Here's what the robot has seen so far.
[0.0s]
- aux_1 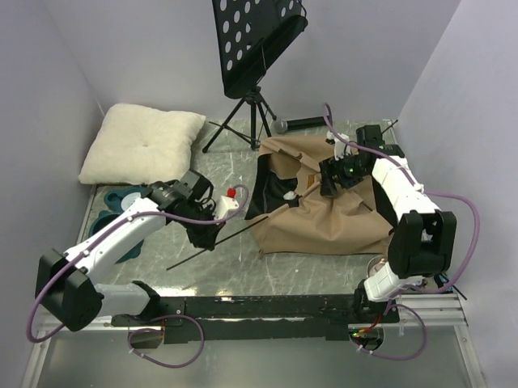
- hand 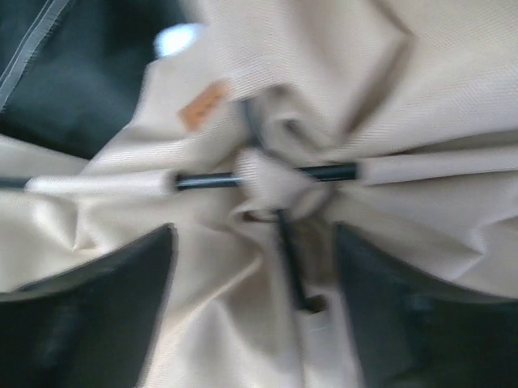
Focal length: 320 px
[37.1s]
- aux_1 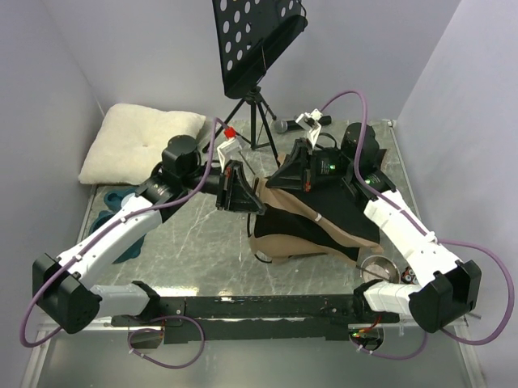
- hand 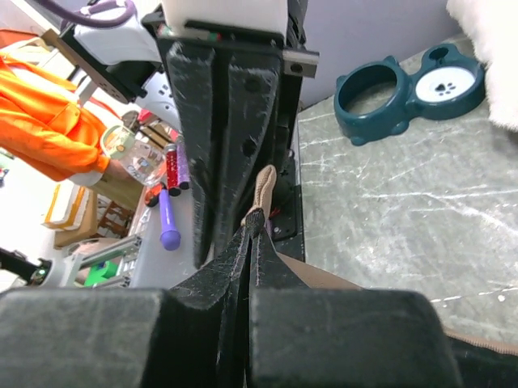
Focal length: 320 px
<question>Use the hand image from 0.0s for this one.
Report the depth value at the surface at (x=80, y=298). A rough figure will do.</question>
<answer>Approx. 7 centimeters</answer>
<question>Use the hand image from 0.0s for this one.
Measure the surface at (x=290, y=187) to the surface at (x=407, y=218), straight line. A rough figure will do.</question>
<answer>Approx. 5 centimeters</answer>
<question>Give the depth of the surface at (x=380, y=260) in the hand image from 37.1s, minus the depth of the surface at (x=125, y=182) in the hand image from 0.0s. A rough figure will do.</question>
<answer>34 centimeters</answer>
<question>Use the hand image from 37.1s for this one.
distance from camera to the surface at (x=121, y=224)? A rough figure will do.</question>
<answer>Approx. 228 centimeters</answer>
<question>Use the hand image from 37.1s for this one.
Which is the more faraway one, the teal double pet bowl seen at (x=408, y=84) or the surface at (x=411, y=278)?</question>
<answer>The teal double pet bowl seen at (x=408, y=84)</answer>
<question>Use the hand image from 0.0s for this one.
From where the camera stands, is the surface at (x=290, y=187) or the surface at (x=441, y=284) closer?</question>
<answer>The surface at (x=441, y=284)</answer>
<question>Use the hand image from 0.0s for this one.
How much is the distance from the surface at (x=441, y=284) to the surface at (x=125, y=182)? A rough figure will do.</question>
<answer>Approx. 12 centimeters</answer>
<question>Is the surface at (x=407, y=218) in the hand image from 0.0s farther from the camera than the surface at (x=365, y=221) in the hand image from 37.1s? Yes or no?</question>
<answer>No</answer>
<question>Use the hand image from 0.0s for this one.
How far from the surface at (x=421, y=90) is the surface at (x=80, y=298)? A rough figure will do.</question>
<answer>Approx. 11 centimeters</answer>
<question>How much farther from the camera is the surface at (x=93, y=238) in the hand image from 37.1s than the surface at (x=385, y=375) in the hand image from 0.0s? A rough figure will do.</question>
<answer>196 centimeters</answer>
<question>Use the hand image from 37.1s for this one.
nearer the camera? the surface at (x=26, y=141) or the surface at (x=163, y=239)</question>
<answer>The surface at (x=163, y=239)</answer>
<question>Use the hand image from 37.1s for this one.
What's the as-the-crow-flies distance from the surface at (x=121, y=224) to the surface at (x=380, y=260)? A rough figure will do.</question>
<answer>Approx. 217 centimeters</answer>
